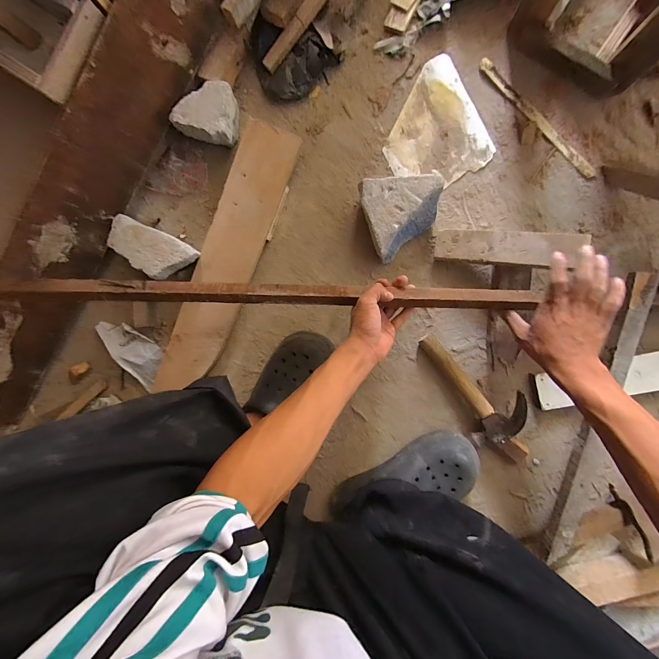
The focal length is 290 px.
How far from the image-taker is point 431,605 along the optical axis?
27.2 centimetres

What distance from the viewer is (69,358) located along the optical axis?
2.006ft

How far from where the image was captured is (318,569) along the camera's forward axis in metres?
0.34

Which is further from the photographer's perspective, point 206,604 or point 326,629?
point 326,629

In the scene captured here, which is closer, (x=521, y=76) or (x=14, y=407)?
(x=521, y=76)

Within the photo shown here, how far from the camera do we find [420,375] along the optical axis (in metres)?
0.55

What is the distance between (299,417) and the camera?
330mm

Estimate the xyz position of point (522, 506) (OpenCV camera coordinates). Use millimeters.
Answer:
(353, 324, 537)

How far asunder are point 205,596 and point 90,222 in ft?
2.00

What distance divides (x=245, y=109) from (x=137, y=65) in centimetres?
17.3

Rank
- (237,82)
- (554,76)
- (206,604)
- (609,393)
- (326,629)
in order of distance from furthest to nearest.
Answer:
(237,82), (554,76), (609,393), (326,629), (206,604)

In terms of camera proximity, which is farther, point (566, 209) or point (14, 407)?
point (14, 407)

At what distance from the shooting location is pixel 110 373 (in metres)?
0.60

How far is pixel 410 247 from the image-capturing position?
0.54 m

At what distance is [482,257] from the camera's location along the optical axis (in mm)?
487

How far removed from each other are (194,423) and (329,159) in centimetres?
50.1

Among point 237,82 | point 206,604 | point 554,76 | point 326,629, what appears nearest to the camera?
point 206,604

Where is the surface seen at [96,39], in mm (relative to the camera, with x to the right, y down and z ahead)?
(-352, -438, 444)

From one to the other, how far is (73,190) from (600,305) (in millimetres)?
833

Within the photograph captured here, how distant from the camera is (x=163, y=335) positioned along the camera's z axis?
591 millimetres

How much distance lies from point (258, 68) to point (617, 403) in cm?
76.4

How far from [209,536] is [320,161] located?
0.58 meters

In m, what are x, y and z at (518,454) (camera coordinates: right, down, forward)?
(0.336, 0.222, 0.523)
